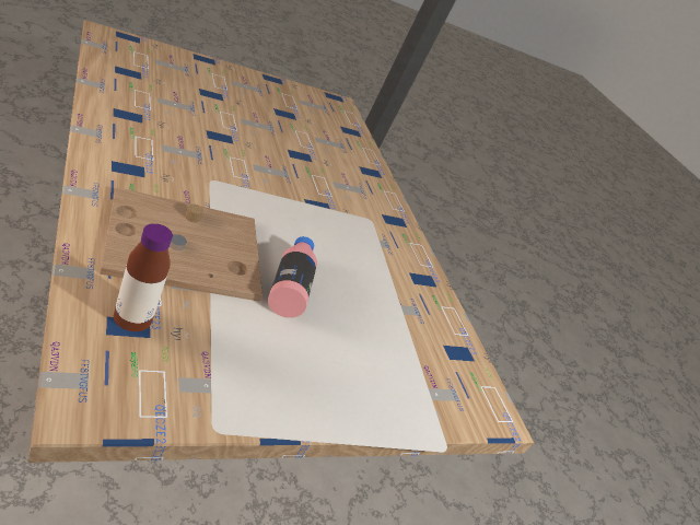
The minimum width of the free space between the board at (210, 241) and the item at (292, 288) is 0.4 in.
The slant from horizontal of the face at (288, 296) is 90°.
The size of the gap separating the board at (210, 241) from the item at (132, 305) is 1.6 in.
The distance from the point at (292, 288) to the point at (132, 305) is 8.0 in.
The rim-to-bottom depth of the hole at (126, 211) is 0.2 in.
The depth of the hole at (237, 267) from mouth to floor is 0.4 in.
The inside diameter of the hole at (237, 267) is 1.1 in.
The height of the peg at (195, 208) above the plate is 0.6 in.
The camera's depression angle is 34°.
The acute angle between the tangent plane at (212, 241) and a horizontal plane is 0°.
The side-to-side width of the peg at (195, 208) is 0.9 in.
